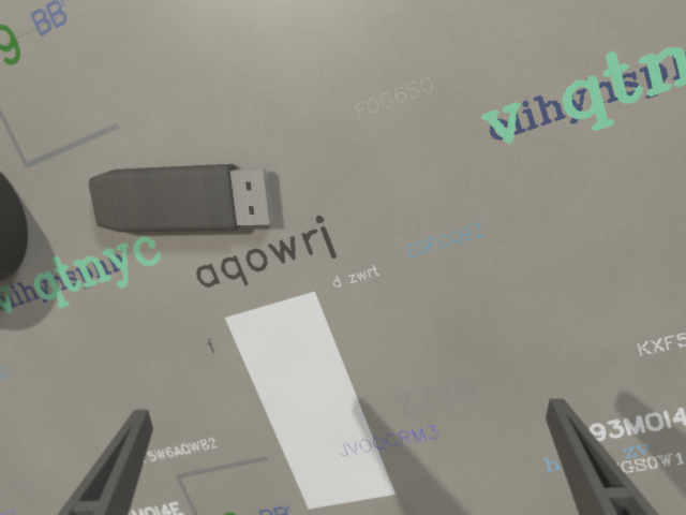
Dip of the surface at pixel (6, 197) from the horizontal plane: 90 deg
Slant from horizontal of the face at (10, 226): 90 deg
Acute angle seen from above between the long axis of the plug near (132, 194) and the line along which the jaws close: 3 deg
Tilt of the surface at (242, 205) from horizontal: 0 deg
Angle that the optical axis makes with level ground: 68 deg
